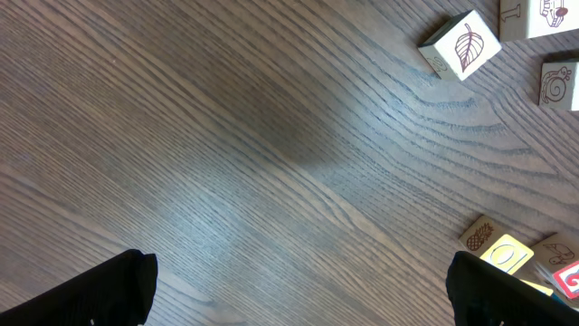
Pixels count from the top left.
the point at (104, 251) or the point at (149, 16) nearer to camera The point at (149, 16).
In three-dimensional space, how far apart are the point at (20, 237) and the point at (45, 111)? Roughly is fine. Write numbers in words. Thirteen centimetres.
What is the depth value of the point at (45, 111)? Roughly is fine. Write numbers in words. Twenty-four centimetres.
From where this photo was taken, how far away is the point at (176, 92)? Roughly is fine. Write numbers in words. Twenty-three centimetres.
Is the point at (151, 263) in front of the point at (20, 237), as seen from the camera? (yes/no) Yes.
